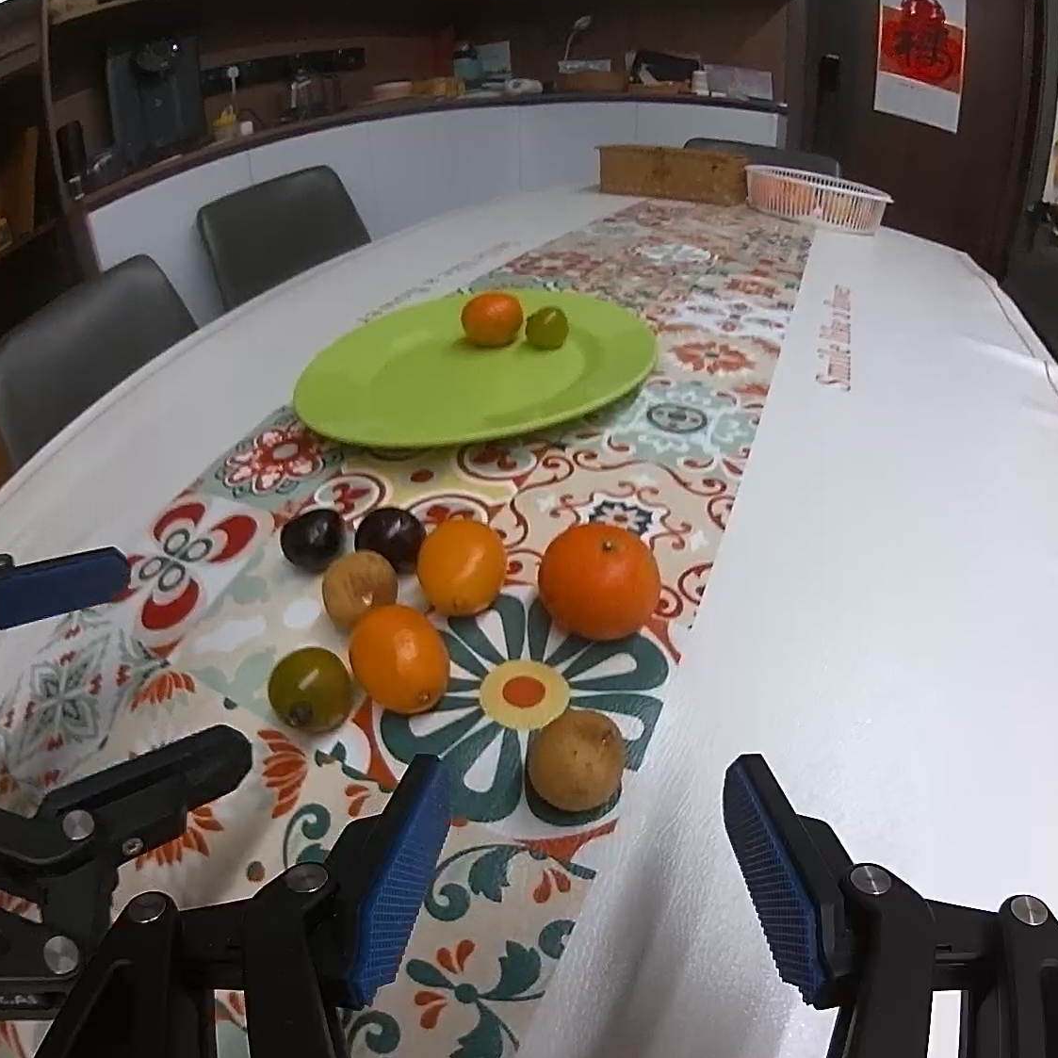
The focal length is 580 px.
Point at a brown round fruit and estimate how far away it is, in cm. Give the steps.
Position in the image: (577, 756)
Opposite edges: (576, 709), (576, 811)
Span in the image = 811 - 709 = 102 px
Real span ≈ 2.7 cm
Depth = focal length · real span / span in the image = 580 · 2.7 / 102 = 15.4 cm
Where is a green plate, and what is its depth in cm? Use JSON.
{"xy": [403, 382], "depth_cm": 32.4}
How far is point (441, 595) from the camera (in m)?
0.191
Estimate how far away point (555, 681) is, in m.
0.189
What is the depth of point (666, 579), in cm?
21.9
